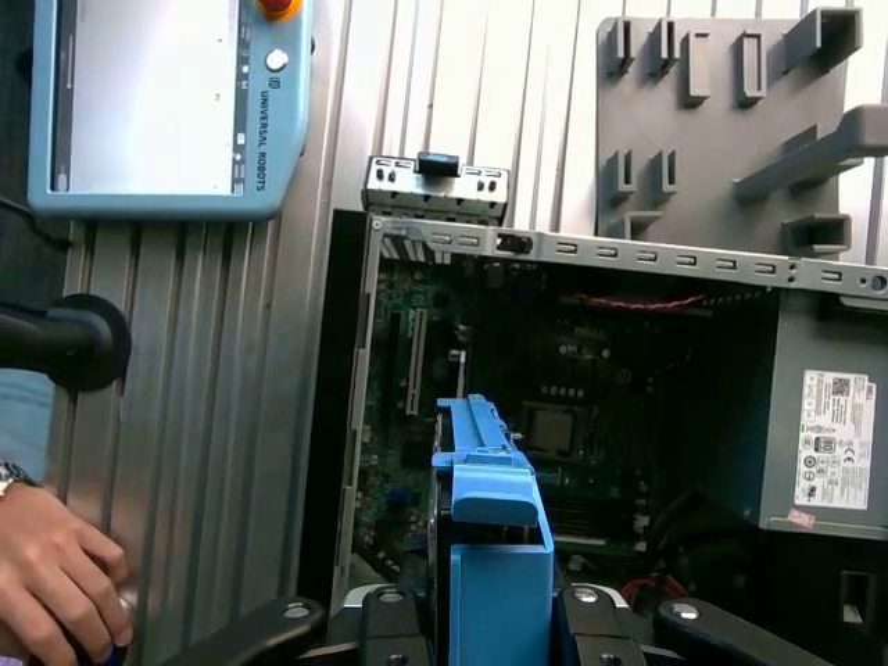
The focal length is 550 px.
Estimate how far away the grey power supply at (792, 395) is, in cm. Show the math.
Actual size ~ 13.6 cm
Opposite edges: (783, 529), (800, 293)
Size in pixels = sqrt((800 - 783)**2 + (529 - 293)**2) = 237 px
Depth = focal length * actual size / size in pixels = 550 * 13.6 / 237 = 31.6 cm
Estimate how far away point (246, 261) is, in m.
0.472
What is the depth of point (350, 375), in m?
0.298
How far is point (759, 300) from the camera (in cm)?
33.3
